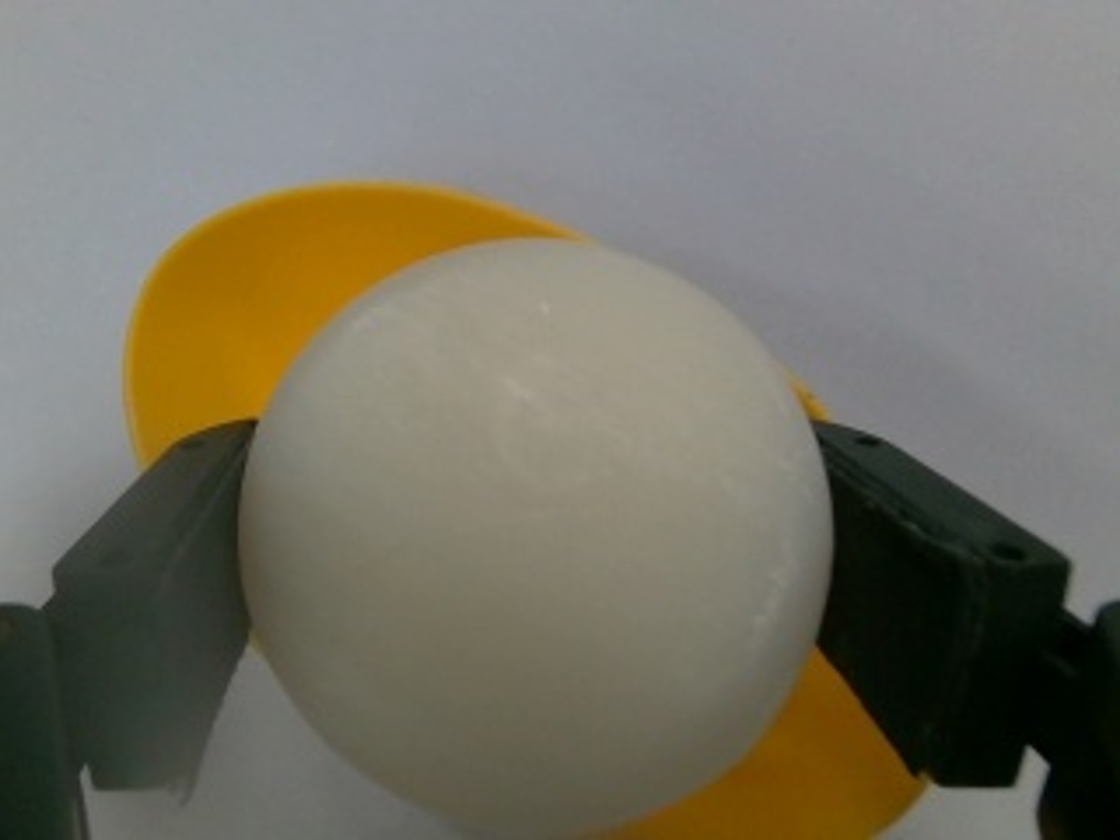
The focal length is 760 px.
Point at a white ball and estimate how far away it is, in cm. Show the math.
Location: (533, 516)
Edges: (275, 403), (801, 666)
Span in the image = √((801 - 275)² + (666 - 403)²) = 588 px
Actual span ≈ 6.1 cm
Distance = focal length · actual span / span in the image = 760 · 6.1 / 588 = 7.9 cm
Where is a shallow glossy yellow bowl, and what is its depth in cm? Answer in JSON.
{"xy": [267, 271], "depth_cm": 12.8}
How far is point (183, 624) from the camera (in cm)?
7.1
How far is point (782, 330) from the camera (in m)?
0.16
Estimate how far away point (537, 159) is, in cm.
18.1
